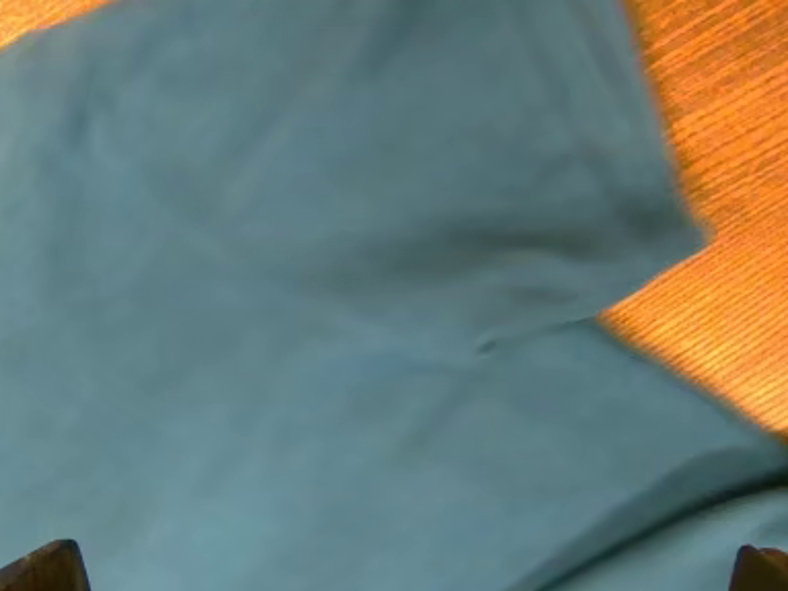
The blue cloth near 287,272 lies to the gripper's left.
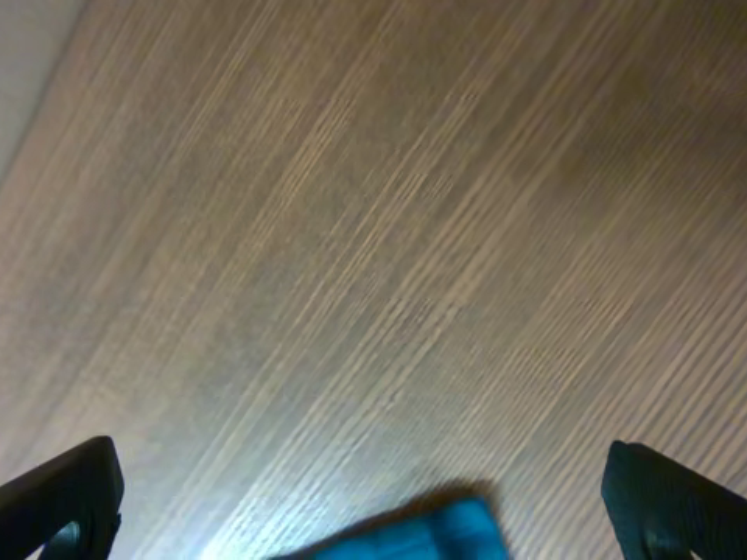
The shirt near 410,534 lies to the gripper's right.
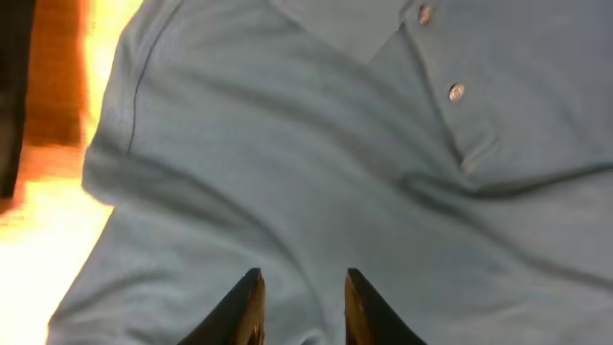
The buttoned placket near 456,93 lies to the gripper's right.
